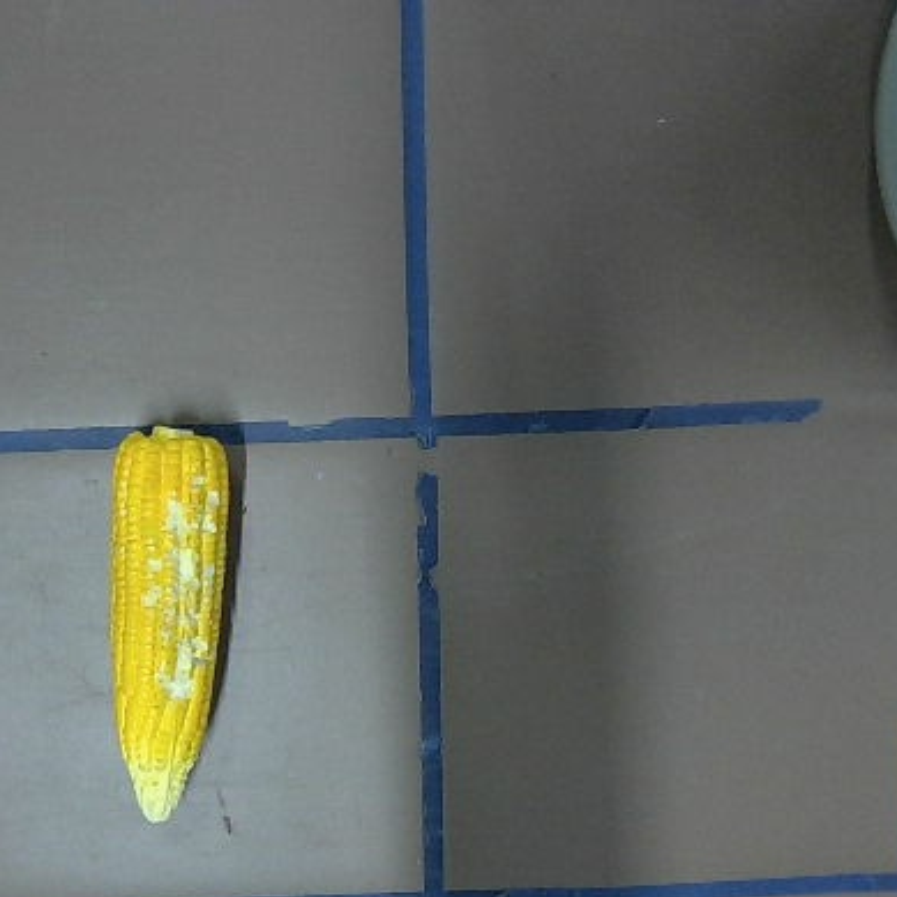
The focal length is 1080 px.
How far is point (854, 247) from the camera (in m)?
0.479
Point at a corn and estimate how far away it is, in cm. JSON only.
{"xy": [169, 524], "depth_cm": 46.1}
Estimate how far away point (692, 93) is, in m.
0.464
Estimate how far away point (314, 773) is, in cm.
52.7
